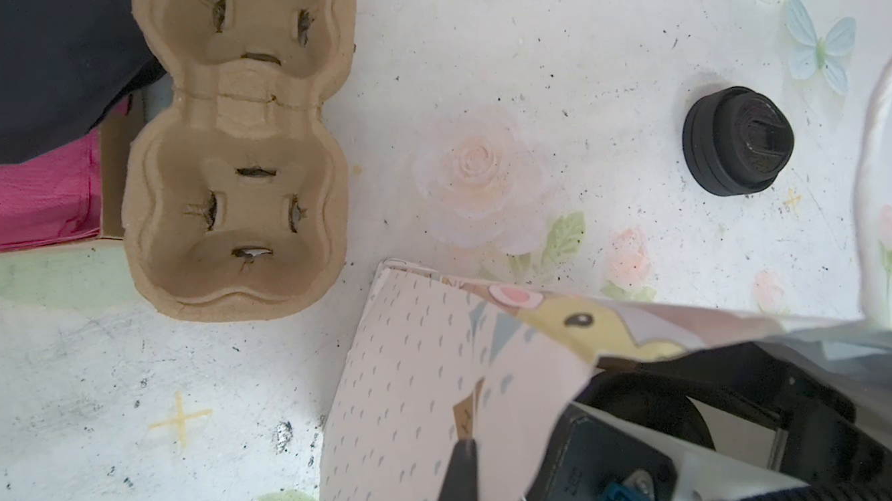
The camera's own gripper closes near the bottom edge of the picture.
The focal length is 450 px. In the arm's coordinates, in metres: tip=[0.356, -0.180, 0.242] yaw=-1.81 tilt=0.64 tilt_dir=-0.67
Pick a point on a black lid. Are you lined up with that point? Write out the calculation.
Black lid: at (739, 139)
Where the gripper would land if it went straight down: (442, 421)
Gap right in the image ≈ 0.290 m
Gap up in the image ≈ 0.137 m
Image right, in the arm's axes = (cos(yaw), sin(yaw)) = (cos(-1.81), sin(-1.81)) = (-0.237, -0.972)
Image up, in the arm's axes = (-sin(yaw), cos(yaw)) = (0.972, -0.237)
Move = gap right × image right + gap up × image up = 0.290 × (-0.237, -0.972) + 0.137 × (0.972, -0.237) = (0.064, -0.314) m
New position = tip + move = (0.356, -0.180) + (0.064, -0.314) = (0.420, -0.494) m
Length of the move = √(0.064² + (-0.314)²) = 0.320 m
Lined up (within 0.02 m)? 0.320 ≥ 0.02, so no
